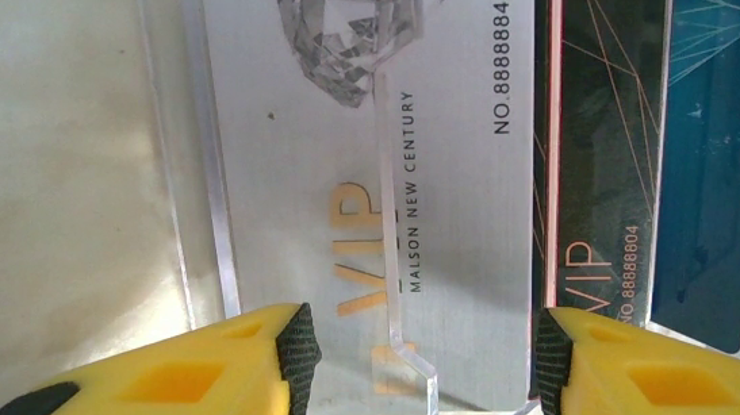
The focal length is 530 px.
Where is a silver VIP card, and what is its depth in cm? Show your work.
Position in the image: (302, 38)
Opposite edges: (226, 193), (530, 182)
Apparent size = √((530 - 226)² + (193 - 182)²) = 304 px
True size ≈ 5.7 cm
Depth = focal length × true size / apparent size = 530 × 5.7 / 304 = 9.9 cm
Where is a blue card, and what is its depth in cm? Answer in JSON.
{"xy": [725, 25], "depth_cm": 10.8}
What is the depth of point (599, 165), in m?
0.108
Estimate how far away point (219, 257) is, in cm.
10.7
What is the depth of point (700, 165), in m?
0.117
